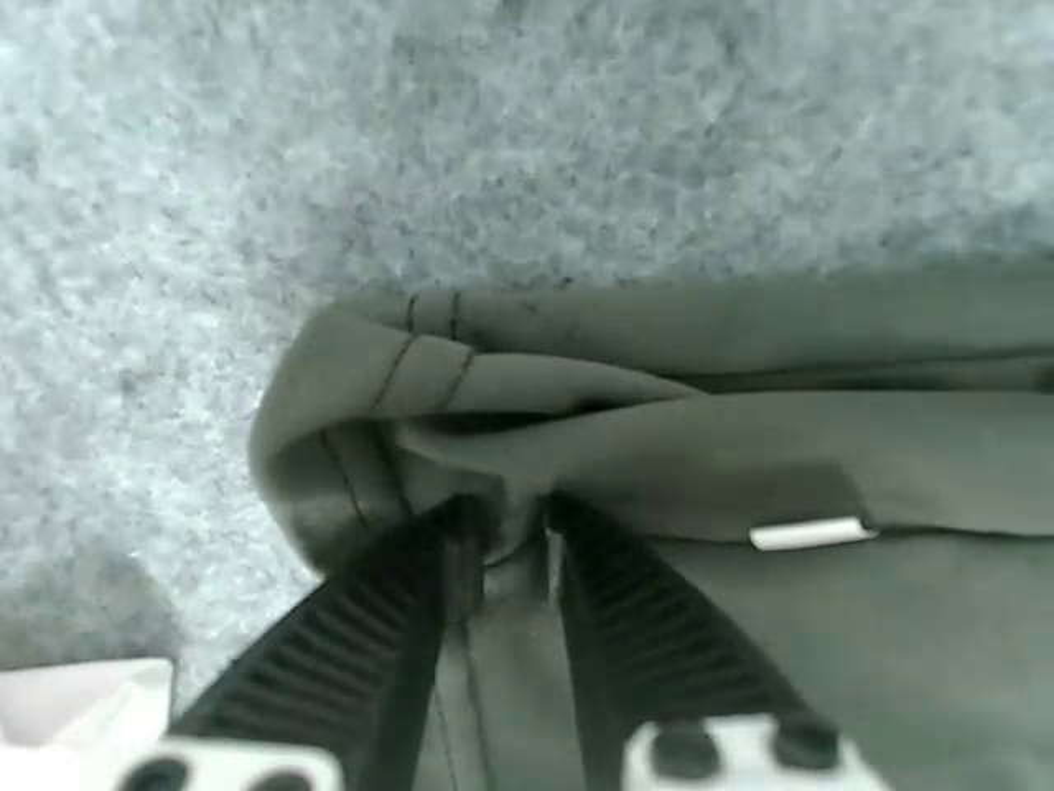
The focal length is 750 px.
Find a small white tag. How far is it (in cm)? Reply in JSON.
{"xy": [825, 531], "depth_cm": 11.8}
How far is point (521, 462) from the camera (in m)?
0.116
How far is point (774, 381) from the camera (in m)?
0.111
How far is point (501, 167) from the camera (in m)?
0.115
